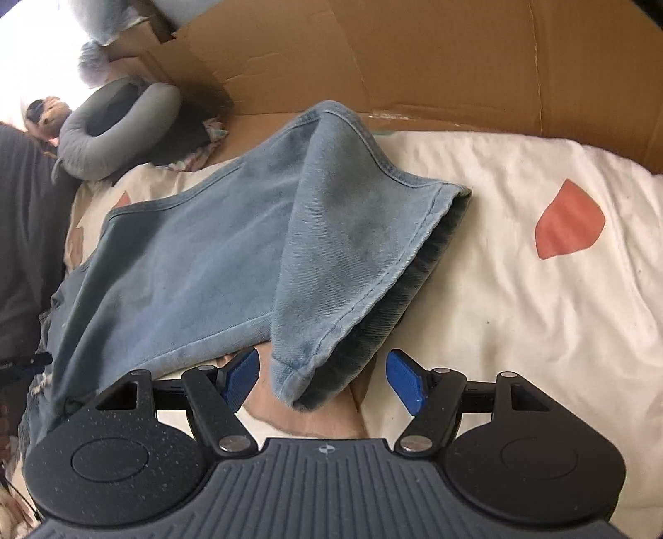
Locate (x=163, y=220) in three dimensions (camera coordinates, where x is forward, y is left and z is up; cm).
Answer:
(37.8, 22.8, 8.6)

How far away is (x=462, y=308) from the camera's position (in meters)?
0.188

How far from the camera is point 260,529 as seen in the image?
0.112 ft

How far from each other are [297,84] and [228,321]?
1.128 ft

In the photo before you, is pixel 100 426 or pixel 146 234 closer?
pixel 100 426

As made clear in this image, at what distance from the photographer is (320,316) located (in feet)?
0.629

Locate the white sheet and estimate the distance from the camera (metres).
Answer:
(517,290), 0.176 metres

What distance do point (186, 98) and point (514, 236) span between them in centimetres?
61.3

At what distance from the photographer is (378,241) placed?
21.9cm

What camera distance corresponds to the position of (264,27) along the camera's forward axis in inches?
11.54

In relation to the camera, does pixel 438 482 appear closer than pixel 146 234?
Yes

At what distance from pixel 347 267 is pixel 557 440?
0.168 meters

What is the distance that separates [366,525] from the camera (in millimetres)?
36

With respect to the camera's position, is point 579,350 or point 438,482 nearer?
point 438,482

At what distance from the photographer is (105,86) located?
43.8 centimetres

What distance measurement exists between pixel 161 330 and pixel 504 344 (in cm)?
31.0

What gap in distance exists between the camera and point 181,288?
30.6cm

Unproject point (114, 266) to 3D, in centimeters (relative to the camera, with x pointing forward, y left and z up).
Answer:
(34.9, 29.3, 2.2)

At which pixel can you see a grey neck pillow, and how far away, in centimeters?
(107, 129), 42.4 centimeters
